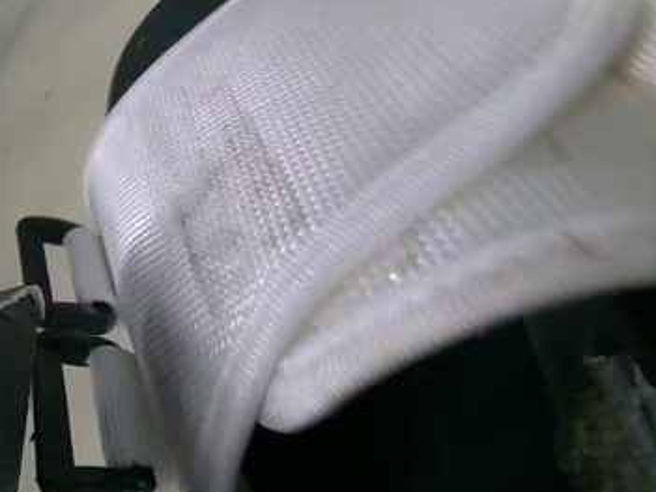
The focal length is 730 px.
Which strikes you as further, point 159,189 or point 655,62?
point 159,189

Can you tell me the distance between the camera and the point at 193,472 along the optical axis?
0.242 feet

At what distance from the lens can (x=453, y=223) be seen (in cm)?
6.7

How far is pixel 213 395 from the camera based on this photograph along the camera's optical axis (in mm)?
76

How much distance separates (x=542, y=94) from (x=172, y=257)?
0.161ft

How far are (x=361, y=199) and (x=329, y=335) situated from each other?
0.045 feet

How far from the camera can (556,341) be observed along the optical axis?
8.6cm

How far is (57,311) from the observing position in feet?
0.342

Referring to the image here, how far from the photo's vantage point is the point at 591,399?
82 mm

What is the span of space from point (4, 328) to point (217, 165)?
3.3cm

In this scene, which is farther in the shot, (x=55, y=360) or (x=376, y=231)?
(x=55, y=360)

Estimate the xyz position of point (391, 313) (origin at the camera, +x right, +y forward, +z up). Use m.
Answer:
(0.005, 0.066, -0.006)

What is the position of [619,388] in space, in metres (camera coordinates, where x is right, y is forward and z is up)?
(0.029, 0.078, -0.014)

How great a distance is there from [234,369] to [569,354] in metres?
0.037

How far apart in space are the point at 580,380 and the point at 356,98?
0.039 meters

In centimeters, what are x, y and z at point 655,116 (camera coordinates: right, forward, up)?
(3.1, 7.3, 1.2)

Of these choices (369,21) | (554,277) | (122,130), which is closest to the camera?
(554,277)

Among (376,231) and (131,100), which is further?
(131,100)

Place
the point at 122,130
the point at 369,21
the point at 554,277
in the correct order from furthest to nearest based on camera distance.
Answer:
the point at 122,130 > the point at 369,21 > the point at 554,277

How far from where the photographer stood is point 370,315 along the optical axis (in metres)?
0.067

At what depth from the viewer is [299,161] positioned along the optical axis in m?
0.081

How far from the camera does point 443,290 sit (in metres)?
0.065

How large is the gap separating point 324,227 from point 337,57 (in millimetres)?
25
